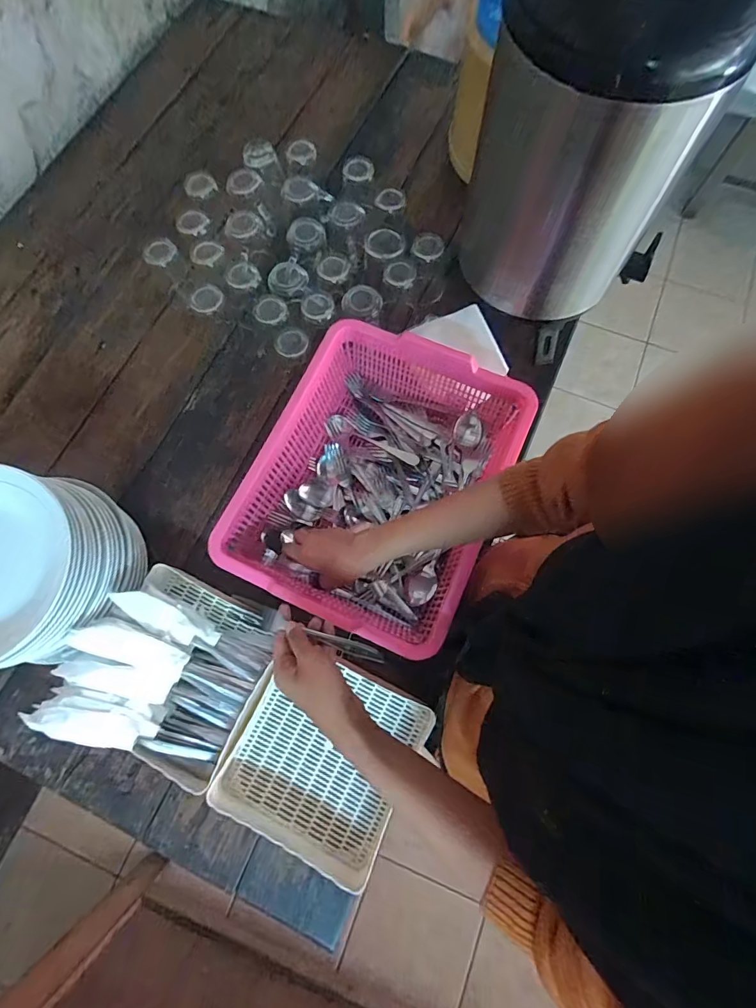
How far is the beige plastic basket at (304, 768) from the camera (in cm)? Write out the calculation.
Edges: (370, 678), (284, 851)
Actual size ≈ 24.8 cm
Size in pixels = √((370 - 284)² + (851 - 678)²) = 193 px
Focal length ≈ 440 px
Depth = focal length · actual size / size in pixels = 440 · 24.8 / 193 = 56.5 cm
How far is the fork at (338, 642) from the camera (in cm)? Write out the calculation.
Edges: (263, 617), (379, 652)
Actual size ≈ 12.8 cm
Size in pixels = √((379 - 263)² + (652 - 617)²) = 121 px
Depth = focal length · actual size / size in pixels = 440 · 12.8 / 121 = 46.5 cm
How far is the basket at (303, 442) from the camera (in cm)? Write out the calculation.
Edges: (436, 344), (311, 615)
Actual size ≈ 41.5 cm
Size in pixels = √((436 - 311)² + (615 - 344)²) = 298 px
Depth = focal length · actual size / size in pixels = 440 · 41.5 / 298 = 61.3 cm
